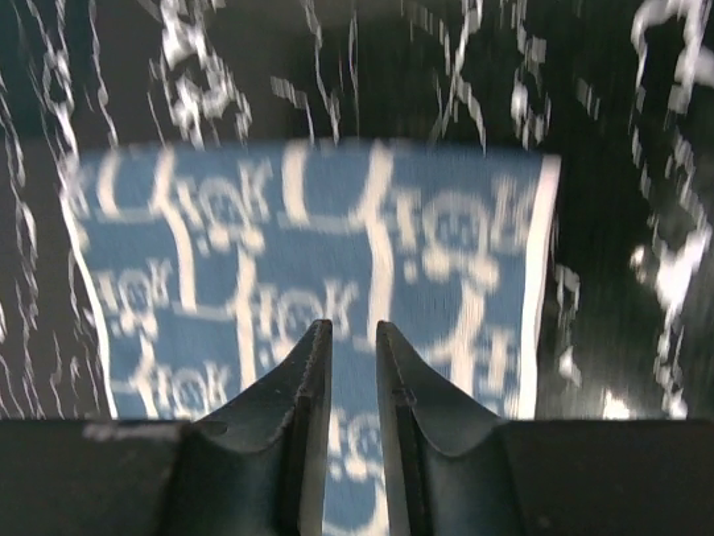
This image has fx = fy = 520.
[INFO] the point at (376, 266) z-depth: 23.1 cm.
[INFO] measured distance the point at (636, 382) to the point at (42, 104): 35.0 cm.
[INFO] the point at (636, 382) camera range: 19.6 cm.
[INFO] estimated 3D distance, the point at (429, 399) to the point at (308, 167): 16.9 cm.
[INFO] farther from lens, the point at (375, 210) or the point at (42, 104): The point at (42, 104).
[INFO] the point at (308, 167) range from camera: 23.9 cm.
